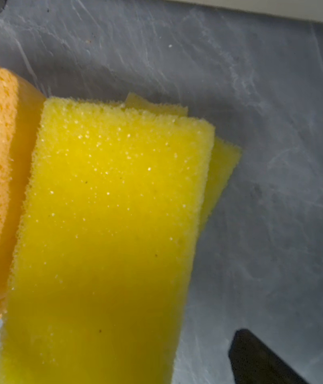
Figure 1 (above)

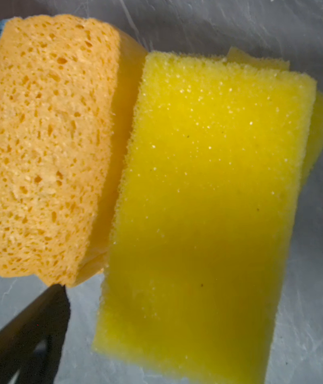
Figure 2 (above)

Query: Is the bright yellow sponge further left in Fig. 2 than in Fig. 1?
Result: No.
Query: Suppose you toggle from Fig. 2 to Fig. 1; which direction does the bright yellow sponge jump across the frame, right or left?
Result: Left.
